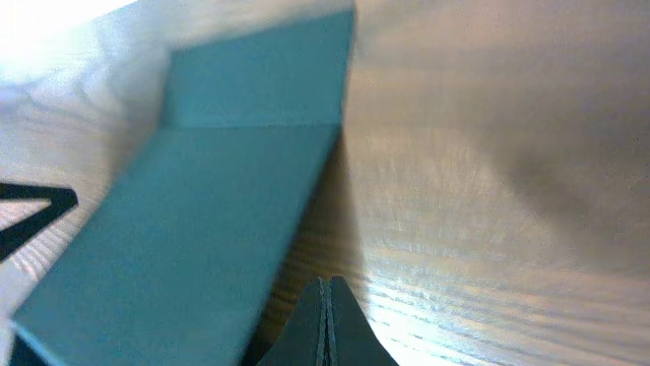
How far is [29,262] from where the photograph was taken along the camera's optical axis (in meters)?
0.429

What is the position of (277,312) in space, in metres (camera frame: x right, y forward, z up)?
(-0.027, 0.203, -0.081)

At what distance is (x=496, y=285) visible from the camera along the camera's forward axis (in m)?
0.143

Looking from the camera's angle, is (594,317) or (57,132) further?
(57,132)

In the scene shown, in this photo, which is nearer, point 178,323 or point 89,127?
point 178,323

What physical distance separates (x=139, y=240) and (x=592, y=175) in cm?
24.3

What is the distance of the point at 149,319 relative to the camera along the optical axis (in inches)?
6.68

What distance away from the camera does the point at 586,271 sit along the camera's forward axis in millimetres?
127

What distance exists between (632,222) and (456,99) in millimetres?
84

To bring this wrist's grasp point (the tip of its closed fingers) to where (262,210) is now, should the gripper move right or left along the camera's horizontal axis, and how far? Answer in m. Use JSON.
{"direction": "left", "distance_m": 0.032}

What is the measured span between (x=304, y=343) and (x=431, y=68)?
15.3cm

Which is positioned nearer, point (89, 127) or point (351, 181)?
point (351, 181)

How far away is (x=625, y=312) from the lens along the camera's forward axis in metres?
0.120

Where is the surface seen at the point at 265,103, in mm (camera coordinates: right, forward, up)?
(-39, 229, 54)

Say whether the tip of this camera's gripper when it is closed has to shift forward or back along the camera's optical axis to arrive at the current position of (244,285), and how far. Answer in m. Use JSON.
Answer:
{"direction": "forward", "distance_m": 0.060}

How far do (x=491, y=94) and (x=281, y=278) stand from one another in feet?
0.506

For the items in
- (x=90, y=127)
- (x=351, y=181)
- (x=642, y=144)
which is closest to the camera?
(x=642, y=144)

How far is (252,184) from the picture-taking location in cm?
19.3

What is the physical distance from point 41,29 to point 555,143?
0.710 metres

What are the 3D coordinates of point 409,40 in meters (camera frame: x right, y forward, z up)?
(0.048, 0.179, 0.077)

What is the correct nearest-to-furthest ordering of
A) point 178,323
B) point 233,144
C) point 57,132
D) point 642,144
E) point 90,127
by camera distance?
point 642,144
point 178,323
point 233,144
point 90,127
point 57,132

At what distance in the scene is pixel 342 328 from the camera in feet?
0.211

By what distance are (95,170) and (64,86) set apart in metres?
0.171

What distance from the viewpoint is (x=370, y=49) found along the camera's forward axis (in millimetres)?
192

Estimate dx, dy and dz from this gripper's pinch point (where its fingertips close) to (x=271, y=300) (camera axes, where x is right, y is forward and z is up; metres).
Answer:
(-0.031, 0.112, -0.040)

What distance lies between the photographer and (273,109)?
224 millimetres

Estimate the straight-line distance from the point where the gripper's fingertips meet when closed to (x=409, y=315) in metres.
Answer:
0.085
